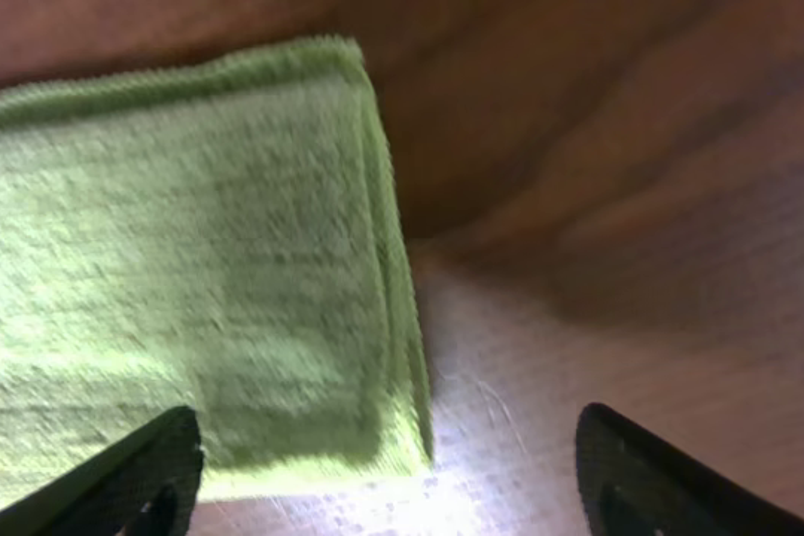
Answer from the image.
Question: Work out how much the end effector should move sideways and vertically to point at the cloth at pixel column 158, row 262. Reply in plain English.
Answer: Go 5.4cm to the left and 2.4cm up.

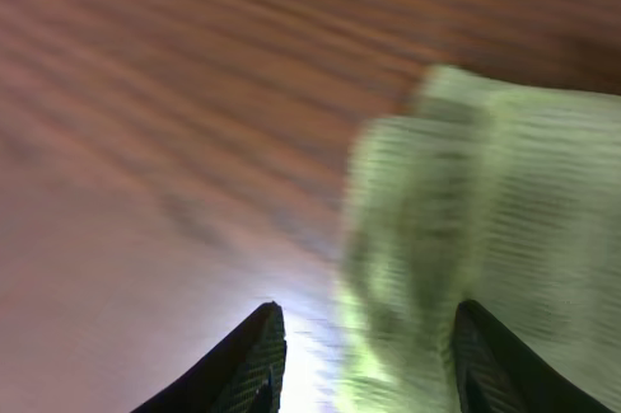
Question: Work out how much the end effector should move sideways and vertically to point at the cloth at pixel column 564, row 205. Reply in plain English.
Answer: Go 6.1cm to the right and 1.2cm up.

